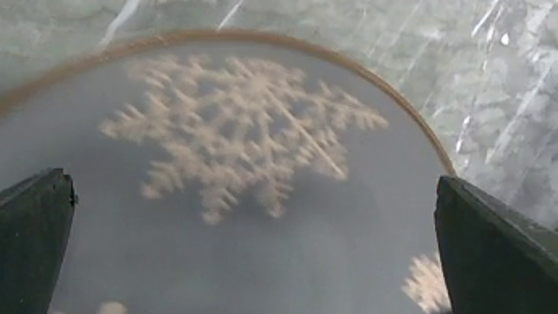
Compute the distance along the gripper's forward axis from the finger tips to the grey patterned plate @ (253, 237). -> Approx. 0.9in
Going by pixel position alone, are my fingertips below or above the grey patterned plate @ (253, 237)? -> Above
